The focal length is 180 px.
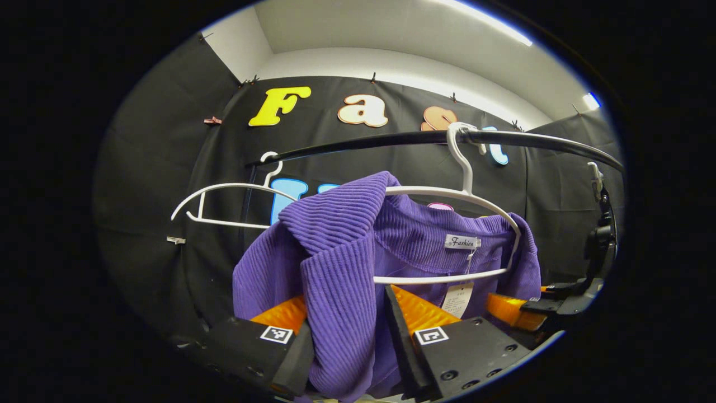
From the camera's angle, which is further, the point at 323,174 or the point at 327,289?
the point at 323,174

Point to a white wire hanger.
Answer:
(447, 193)

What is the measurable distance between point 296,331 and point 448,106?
114.7 cm

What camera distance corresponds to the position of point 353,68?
113.7cm

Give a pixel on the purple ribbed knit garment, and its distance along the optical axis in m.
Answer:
(335, 246), 0.091 m

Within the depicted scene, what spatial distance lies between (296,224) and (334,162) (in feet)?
2.139

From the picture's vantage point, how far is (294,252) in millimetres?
115

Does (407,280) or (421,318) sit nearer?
(421,318)

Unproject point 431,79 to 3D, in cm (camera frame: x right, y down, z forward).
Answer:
(71.4, -135.2, 121.4)

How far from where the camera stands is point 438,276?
15.8cm

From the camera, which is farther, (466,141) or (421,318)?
(466,141)

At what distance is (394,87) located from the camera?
80.2cm

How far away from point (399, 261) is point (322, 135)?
0.733m

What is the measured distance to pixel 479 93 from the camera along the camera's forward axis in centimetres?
113.4

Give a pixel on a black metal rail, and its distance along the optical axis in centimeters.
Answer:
(391, 140), 20.7 centimeters

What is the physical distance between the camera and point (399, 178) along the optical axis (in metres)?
0.706

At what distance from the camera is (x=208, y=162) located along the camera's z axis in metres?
0.717

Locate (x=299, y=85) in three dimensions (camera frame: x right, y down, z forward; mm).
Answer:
(-341, -792, 798)

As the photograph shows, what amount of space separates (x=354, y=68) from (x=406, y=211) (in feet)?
5.456

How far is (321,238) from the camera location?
3.72 inches
